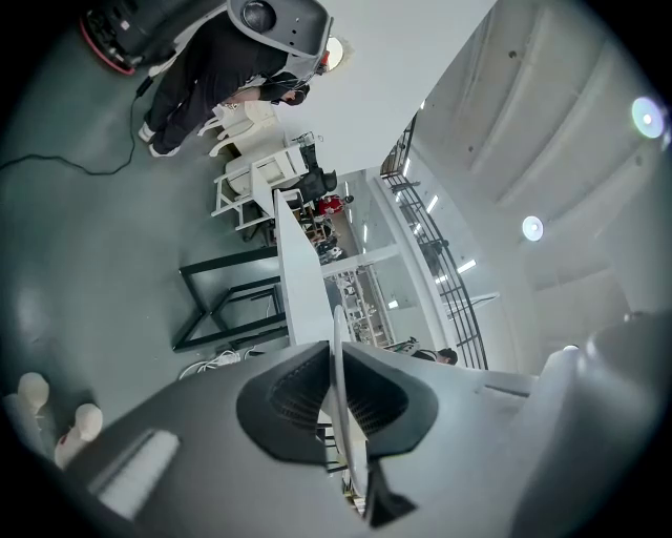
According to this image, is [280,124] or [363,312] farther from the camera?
[363,312]

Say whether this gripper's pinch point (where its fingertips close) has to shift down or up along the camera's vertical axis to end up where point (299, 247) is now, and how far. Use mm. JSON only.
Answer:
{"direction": "up", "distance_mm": 135}

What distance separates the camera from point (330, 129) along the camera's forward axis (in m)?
1.556

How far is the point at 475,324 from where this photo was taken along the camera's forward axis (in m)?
2.954

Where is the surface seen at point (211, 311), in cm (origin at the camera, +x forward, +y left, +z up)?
(84.9, 80.2, -30.1)

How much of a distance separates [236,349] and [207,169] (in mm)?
1505

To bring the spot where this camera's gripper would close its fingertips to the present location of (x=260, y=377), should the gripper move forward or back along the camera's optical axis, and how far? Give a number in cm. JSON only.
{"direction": "back", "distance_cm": 4.9}

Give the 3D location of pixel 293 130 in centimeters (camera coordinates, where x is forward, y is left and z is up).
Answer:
(143.2, 47.6, 149.7)

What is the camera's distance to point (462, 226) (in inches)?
169.21

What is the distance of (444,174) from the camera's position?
4.194 meters

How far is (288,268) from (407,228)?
3822 mm

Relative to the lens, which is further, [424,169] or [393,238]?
[424,169]

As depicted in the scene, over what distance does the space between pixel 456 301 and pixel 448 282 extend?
541 mm

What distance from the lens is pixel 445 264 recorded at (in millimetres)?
3587

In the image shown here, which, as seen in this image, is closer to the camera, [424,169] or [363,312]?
[363,312]

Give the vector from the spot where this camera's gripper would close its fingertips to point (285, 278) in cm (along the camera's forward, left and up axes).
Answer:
(32.8, 15.3, 1.3)

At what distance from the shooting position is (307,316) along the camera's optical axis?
1.748 feet

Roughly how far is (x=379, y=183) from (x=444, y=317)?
3.835 meters

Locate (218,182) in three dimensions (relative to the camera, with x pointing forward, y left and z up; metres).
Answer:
(1.122, 1.033, 0.729)

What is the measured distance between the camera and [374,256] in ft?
11.872

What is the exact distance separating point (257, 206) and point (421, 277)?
11.273ft

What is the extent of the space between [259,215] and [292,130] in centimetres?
107.6

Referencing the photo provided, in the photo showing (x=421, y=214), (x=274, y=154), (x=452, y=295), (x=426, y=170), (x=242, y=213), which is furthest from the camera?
(x=426, y=170)

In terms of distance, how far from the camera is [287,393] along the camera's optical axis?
6.4cm

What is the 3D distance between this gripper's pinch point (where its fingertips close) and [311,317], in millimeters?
498

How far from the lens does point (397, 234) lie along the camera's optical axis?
3711mm

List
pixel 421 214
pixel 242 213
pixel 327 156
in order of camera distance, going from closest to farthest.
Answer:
pixel 242 213, pixel 327 156, pixel 421 214
